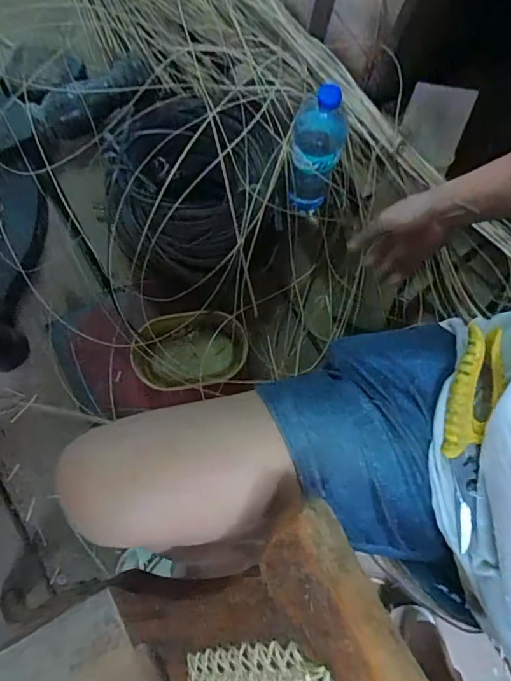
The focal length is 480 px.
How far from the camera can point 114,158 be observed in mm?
739

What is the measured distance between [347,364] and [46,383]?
0.581 m

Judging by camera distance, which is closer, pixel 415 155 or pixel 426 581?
pixel 426 581

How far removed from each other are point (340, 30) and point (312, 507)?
3.114ft

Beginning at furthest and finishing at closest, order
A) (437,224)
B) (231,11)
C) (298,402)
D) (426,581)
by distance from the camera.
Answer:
(231,11) → (437,224) → (426,581) → (298,402)

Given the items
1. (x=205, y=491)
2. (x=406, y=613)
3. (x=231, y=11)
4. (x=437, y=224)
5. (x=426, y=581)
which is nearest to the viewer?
(x=205, y=491)

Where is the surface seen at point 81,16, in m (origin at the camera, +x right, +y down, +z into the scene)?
(-0.302, -0.562, 0.840)

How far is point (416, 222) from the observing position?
57.6 cm

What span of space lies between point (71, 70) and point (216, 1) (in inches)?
11.32

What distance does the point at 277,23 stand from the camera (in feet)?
2.800

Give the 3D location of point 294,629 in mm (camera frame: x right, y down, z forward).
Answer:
(26, 190, 310)

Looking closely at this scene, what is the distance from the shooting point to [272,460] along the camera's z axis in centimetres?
34.7

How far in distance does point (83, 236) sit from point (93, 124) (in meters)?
0.198

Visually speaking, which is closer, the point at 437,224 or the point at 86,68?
the point at 437,224

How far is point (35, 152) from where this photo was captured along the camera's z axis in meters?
0.816

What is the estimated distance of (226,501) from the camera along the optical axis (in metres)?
0.339

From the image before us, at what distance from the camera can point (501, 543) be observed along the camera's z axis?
1.025 feet

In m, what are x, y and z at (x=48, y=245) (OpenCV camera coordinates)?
(-0.348, -0.158, 0.798)

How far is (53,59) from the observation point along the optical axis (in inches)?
34.28

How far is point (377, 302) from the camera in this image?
79.4 centimetres

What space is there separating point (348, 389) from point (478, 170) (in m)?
0.288

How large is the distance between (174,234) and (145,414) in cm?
41.6

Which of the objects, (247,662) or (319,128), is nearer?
(247,662)
